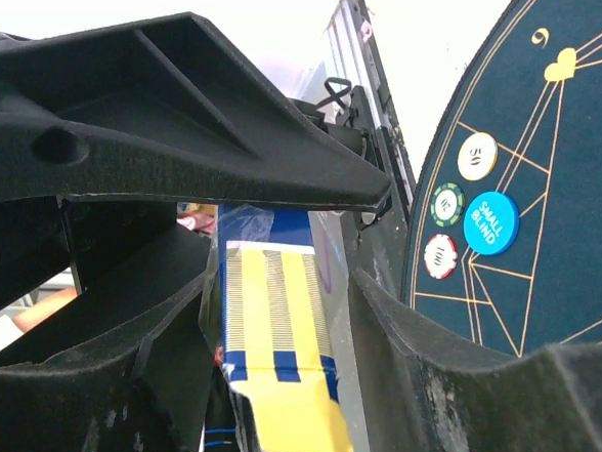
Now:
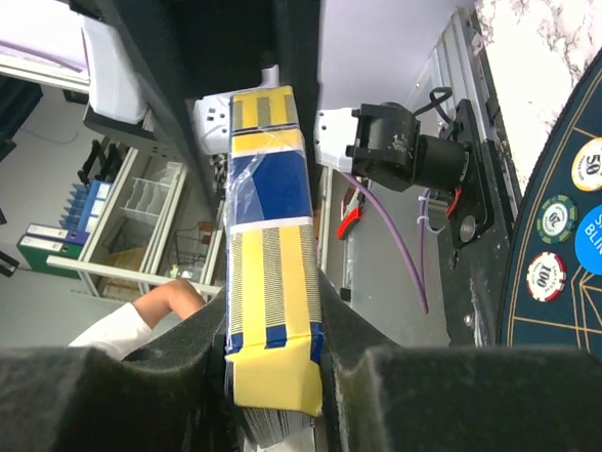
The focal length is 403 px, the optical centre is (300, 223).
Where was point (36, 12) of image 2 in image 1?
out of view
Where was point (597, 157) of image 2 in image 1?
[478, 150]
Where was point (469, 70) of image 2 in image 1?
[360, 56]
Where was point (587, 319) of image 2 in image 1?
[475, 292]
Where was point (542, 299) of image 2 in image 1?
[438, 277]
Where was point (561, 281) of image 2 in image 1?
[453, 260]
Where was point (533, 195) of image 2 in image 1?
[426, 182]
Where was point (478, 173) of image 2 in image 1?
[375, 159]
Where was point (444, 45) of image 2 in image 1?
[335, 29]
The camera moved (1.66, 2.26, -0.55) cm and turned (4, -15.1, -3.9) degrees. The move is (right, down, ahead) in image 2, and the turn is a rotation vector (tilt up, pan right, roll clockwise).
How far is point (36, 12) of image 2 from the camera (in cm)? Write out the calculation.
In image 1: out of view, so can't triangulate
Depth by eye ≈ 67.2 cm
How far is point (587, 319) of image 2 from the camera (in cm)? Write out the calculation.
In image 1: (475, 292)
Lens distortion: small
Without the rotation = (475, 292) rotated by (-4, 15.1, 3.9) degrees = (618, 354)
Shift in y = 354 - 319 = 35 px
Pixels from centre = 354 - 223 = 131 px
Depth = (focal length · move down - pixels from centre · move ahead) / shift = (403 · 2.26 - 131 · (-0.55)) / 35 = (910.78 - (-72.05)) / 35 = 982.83 / 35 = 28.1 cm
